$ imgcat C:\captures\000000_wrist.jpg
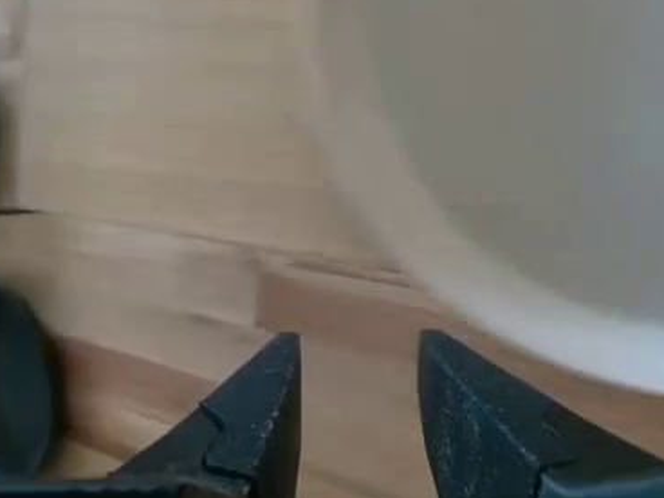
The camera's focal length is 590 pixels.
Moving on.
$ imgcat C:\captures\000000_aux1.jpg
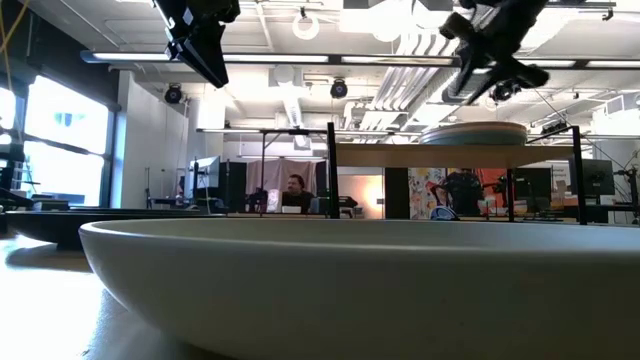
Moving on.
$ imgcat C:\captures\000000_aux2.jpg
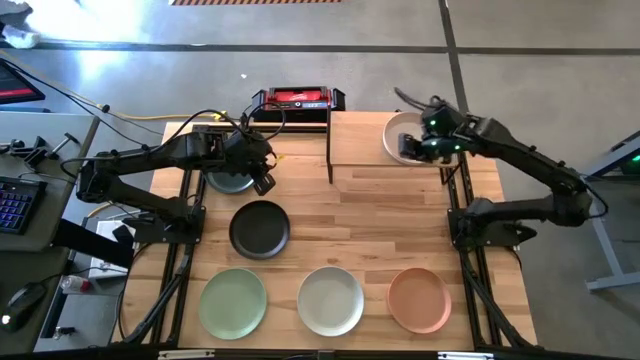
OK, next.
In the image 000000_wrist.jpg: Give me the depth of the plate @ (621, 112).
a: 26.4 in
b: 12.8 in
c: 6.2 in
c
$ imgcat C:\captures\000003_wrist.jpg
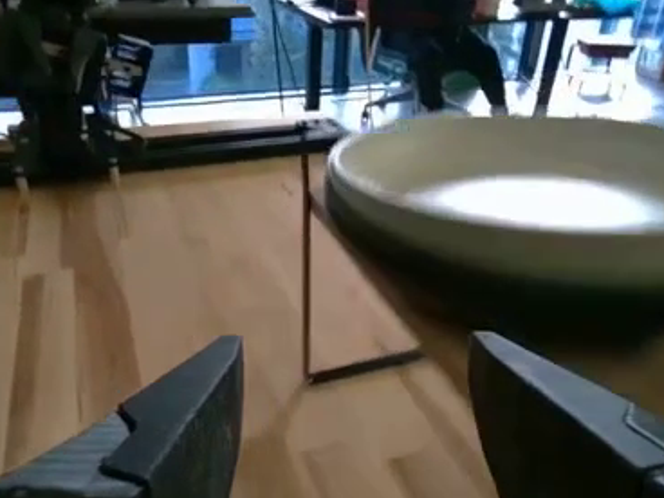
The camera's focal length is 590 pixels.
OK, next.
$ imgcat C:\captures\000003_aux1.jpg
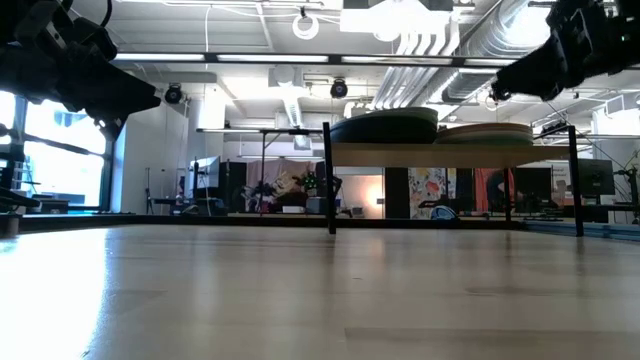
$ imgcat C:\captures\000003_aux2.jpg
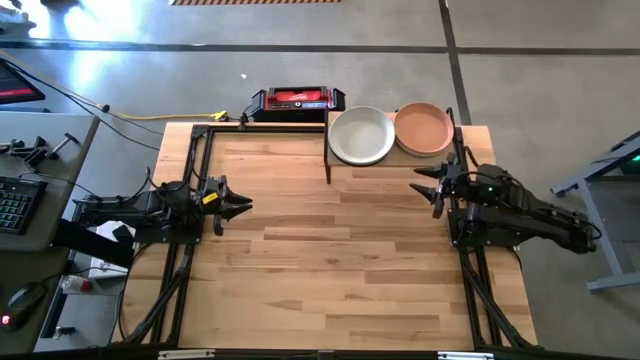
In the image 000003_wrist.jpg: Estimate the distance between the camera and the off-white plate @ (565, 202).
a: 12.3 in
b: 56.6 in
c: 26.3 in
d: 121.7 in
a
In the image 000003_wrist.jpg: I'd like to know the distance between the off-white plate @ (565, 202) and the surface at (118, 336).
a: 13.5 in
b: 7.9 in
a
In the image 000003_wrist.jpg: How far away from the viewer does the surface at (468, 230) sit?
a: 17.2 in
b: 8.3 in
b
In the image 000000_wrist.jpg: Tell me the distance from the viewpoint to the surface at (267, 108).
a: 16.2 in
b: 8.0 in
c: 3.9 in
b
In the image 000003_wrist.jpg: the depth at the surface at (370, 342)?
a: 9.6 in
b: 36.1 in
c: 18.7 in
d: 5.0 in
c
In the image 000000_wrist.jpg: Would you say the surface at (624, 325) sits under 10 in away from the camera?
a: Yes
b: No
a
